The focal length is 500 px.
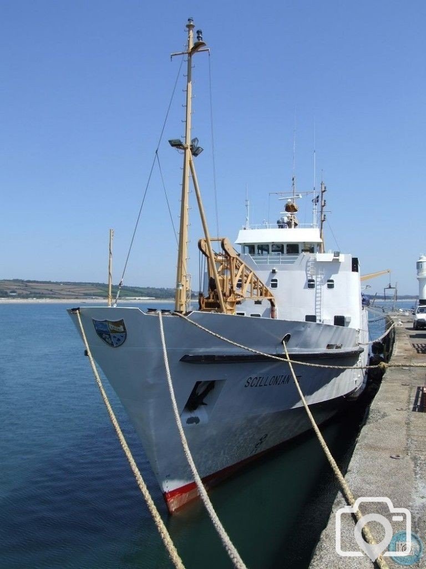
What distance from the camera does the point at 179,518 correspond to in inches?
376

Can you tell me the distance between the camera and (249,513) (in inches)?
387

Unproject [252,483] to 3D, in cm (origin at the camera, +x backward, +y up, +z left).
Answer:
(-1114, -447, -88)

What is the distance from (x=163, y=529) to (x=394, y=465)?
3679 millimetres

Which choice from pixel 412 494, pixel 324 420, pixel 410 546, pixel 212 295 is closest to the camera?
pixel 410 546

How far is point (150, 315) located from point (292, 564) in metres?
4.65

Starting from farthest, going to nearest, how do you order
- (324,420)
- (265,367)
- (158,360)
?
(324,420), (265,367), (158,360)

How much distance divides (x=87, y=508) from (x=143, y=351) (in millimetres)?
3692

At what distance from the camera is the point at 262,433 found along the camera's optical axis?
38.5 ft

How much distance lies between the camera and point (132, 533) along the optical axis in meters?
9.03

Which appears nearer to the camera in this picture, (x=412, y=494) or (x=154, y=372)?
(x=412, y=494)

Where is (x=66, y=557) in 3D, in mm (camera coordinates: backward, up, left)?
(-8258, -4532, 2444)

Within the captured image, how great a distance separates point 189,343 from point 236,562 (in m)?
5.02

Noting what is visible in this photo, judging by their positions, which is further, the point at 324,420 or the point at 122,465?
the point at 324,420

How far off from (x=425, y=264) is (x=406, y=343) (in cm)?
1373

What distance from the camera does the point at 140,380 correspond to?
905 cm

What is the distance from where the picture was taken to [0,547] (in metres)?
8.49

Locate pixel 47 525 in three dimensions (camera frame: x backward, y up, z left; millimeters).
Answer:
(-9266, -4494, 3084)

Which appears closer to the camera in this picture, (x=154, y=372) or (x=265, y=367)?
(x=154, y=372)

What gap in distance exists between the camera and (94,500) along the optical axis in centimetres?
1037

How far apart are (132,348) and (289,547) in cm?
437

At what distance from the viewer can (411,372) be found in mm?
14828

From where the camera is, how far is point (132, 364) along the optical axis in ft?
29.8
